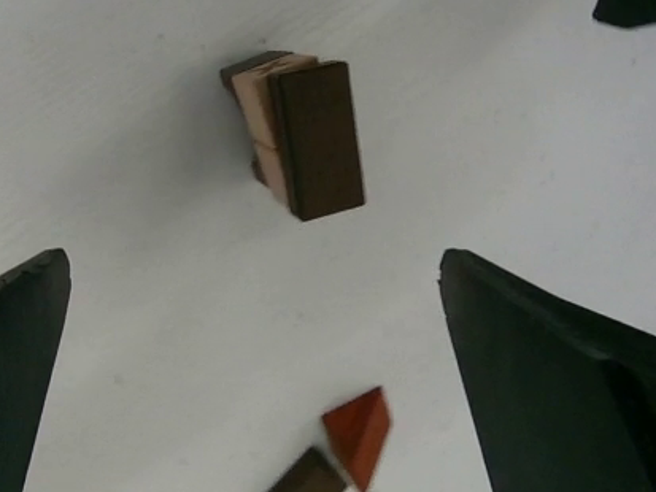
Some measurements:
Input: If something moved straight from the lens to each object at the same pace, which trip, to the reddish-brown block at (x=358, y=426) or the dark brown block at (x=312, y=97), would be slower? Answer in JSON.
Output: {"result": "the reddish-brown block"}
Input: Moving straight at a fixed speed, which of the reddish-brown block at (x=358, y=426) or the dark brown block at (x=312, y=97) would take the camera more seconds to touch? Answer in JSON.
Output: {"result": "the reddish-brown block"}
